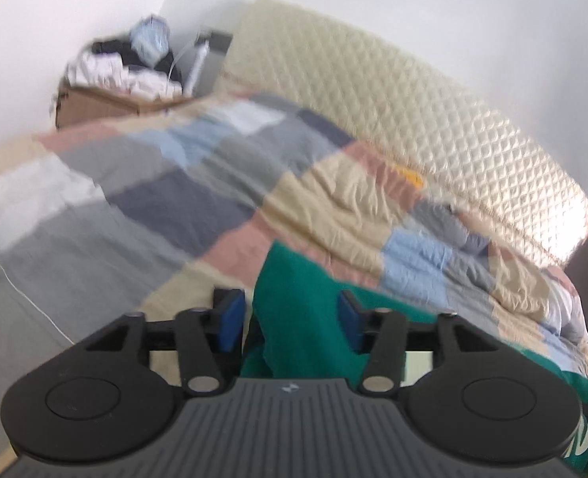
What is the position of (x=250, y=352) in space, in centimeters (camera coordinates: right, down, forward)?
(-3.7, 9.7, 24.1)

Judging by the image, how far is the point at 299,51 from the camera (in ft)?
2.961

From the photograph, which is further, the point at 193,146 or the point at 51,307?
the point at 193,146

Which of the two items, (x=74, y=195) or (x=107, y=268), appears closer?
(x=107, y=268)

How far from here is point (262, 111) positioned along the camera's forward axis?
0.771 m

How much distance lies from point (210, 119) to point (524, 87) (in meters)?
1.238

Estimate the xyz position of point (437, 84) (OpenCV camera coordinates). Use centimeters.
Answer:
(50.3, -53.5, 86.2)

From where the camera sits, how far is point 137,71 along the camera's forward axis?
2.648 ft

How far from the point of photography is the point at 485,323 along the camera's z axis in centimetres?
51.8

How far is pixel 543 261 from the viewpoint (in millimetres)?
1017

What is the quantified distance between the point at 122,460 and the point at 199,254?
0.334 m

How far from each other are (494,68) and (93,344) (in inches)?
53.74

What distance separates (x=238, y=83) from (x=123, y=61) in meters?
0.433

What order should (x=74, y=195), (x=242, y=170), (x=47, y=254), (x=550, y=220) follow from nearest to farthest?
(x=47, y=254) < (x=74, y=195) < (x=242, y=170) < (x=550, y=220)

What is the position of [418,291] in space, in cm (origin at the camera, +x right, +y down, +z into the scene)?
(22.2, 9.5, 49.7)

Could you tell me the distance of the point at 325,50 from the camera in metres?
0.887

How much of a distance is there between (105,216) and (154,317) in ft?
0.534

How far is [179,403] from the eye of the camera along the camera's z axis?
0.056m

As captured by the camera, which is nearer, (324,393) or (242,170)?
(324,393)

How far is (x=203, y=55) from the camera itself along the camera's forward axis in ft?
3.236

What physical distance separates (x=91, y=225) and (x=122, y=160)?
0.190 m

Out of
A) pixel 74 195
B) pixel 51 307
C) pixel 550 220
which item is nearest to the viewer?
pixel 51 307

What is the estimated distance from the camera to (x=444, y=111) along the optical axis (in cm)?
88.9
